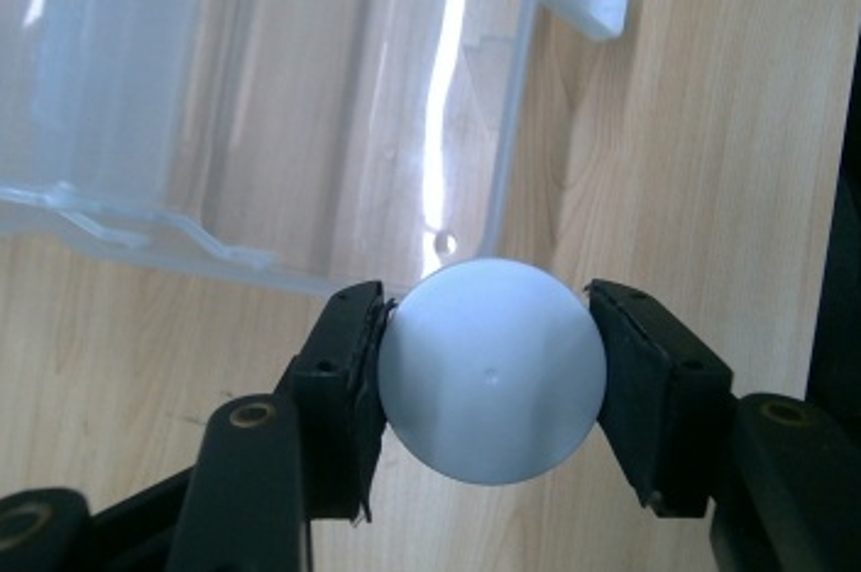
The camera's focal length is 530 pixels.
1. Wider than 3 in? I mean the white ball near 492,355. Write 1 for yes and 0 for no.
0
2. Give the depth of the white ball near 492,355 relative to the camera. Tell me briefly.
In camera coordinates, the white ball near 492,355 has a depth of 8.8 cm.
